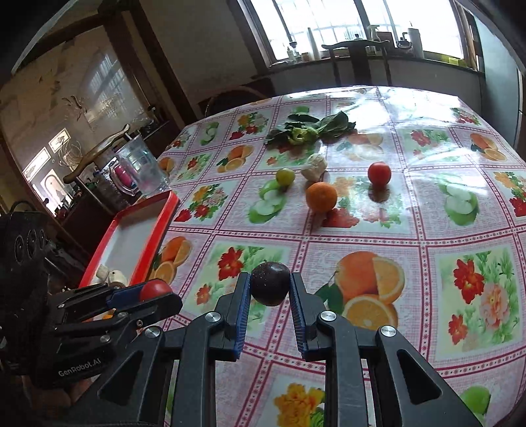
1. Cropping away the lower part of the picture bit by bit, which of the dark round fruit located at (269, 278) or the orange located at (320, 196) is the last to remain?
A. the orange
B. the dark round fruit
A.
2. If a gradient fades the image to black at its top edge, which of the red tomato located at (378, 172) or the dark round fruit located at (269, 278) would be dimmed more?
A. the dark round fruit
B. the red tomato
B.
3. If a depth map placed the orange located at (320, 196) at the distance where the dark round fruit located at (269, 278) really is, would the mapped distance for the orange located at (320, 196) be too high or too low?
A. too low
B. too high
A.
